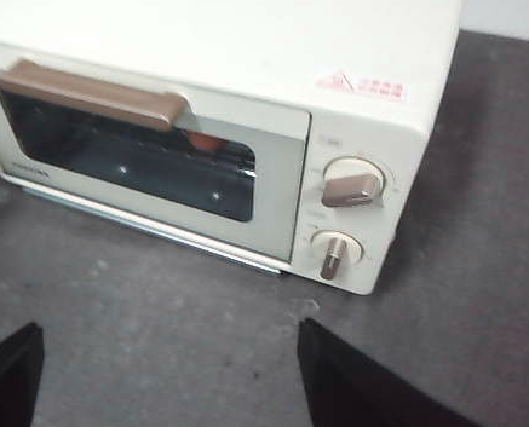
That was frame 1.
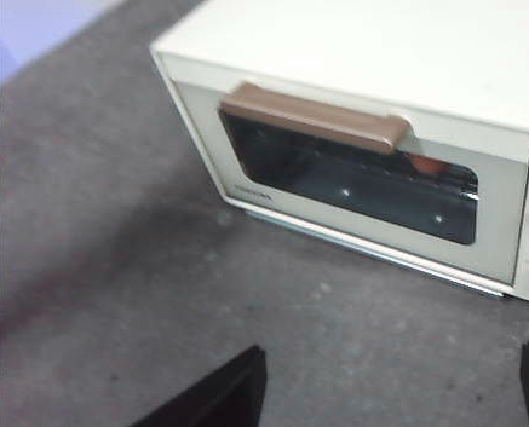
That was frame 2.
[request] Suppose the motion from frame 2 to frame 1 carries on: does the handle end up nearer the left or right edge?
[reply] Left
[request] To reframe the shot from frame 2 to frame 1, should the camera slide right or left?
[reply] Right
